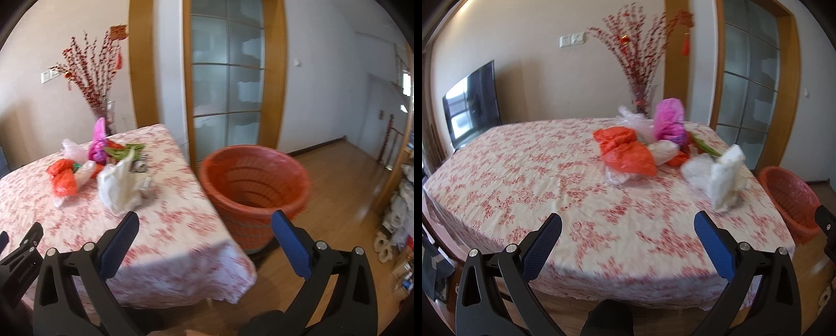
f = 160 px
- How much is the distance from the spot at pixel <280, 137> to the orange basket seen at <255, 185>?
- About 139.9 centimeters.
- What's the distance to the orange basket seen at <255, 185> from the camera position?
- 55.5 centimeters.
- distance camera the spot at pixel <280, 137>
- 169.1 centimeters.
